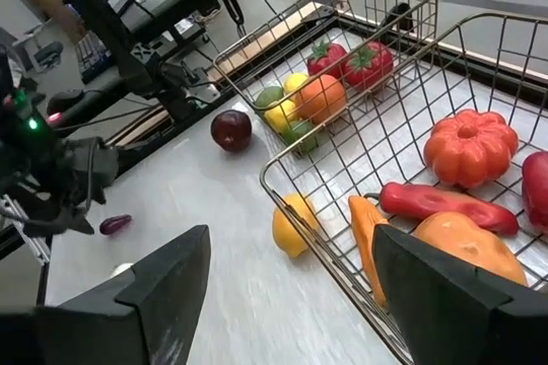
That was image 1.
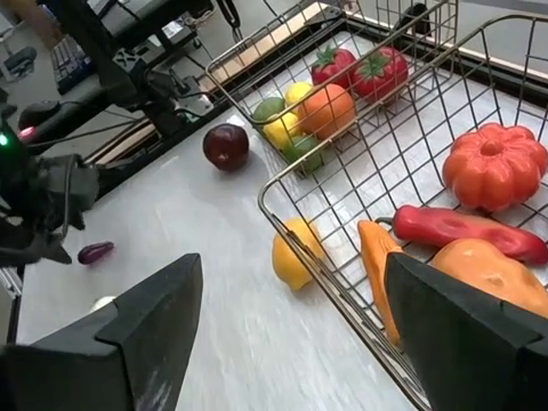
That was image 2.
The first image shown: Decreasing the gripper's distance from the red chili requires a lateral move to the right.
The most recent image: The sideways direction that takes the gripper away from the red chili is left.
